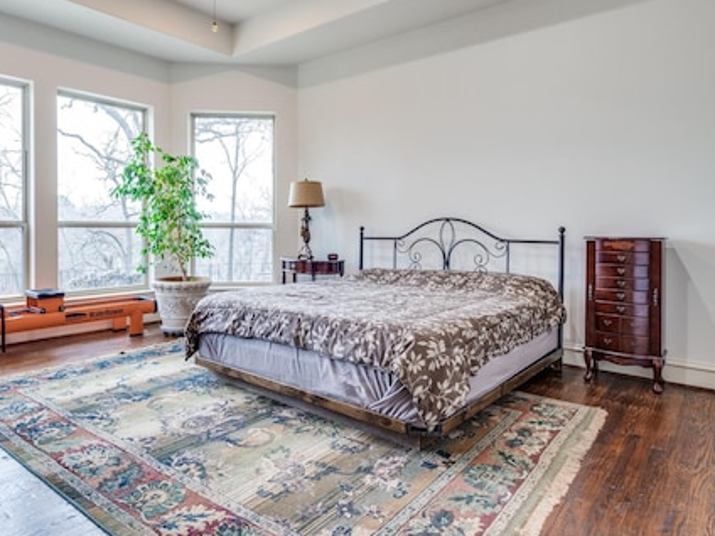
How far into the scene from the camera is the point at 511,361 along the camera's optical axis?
325 centimetres

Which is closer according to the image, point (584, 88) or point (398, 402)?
point (398, 402)

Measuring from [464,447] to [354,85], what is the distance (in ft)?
13.2

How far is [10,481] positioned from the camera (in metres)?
2.06

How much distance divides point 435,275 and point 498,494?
2.30 meters

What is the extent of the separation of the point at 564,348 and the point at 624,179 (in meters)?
1.39

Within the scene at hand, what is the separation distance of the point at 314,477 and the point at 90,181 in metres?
4.29

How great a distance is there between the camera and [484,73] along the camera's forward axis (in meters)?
4.47

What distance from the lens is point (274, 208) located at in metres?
5.87

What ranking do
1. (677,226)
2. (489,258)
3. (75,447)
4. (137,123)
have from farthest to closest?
(137,123) > (489,258) > (677,226) > (75,447)

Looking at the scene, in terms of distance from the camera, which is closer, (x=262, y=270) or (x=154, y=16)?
(x=154, y=16)

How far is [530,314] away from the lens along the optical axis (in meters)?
3.41

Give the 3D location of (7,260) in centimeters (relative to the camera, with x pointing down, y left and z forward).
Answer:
(-7, 337, 445)

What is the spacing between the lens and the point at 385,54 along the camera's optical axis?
506 cm

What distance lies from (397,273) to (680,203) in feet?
7.04

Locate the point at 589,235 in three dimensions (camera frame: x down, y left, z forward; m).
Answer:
(-0.27, -1.79, 4.04)

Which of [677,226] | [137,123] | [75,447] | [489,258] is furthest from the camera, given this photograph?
[137,123]

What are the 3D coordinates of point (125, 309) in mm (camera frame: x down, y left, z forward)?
(413, 2346, 4799)

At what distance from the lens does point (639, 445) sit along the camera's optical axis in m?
2.70

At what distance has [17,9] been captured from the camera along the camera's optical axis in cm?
405

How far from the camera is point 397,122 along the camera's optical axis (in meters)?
5.05

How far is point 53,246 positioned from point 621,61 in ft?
17.3
